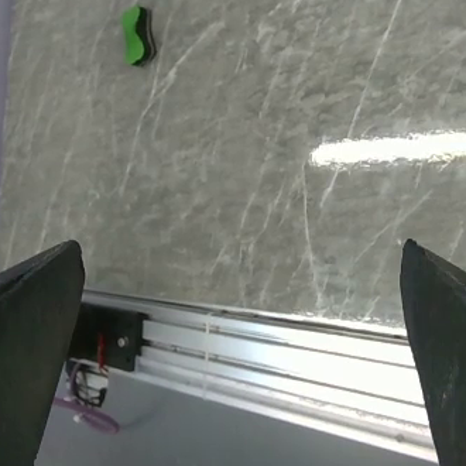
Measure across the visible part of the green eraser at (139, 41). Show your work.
True size ≈ 7.6 cm
Endpoints: (135, 6), (142, 65)
Size in the image = sqrt((142 - 135)^2 + (65 - 6)^2) = 59 px
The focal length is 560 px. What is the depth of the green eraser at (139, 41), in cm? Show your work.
Depth = focal length * true size / size in the image = 560 * 7.6 / 59 = 72.1 cm
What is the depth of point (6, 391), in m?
0.104
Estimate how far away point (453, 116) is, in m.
0.455
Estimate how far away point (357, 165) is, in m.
0.505
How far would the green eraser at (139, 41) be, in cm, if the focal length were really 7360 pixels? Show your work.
Depth = focal length * true size / size in the image = 7360 * 7.6 / 59 = 948.1 cm
